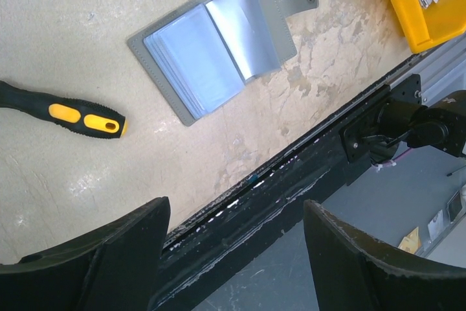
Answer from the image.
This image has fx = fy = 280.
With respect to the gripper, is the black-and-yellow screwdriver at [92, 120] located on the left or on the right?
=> left
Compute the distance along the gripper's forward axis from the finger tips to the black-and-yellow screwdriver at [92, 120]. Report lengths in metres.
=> ~0.103 m
